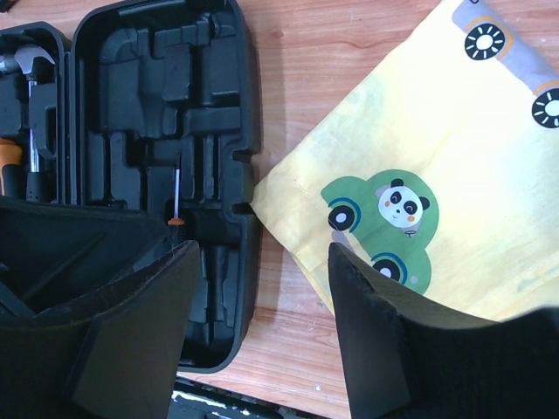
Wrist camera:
1. In a y-up frame laid over the photo, is the y component of the offset vector from the orange-and-black screwdriver located at 12,176 toward the hammer located at 24,60 positive or negative?
positive
2. Should a rope on the orange-and-black screwdriver located at 12,176 be pulled rightwards to centre it in the frame?
yes
3. With scissors working down from the picture's top, which of the orange-and-black screwdriver located at 12,176 or the hammer located at 24,60 do they reach first?
the hammer
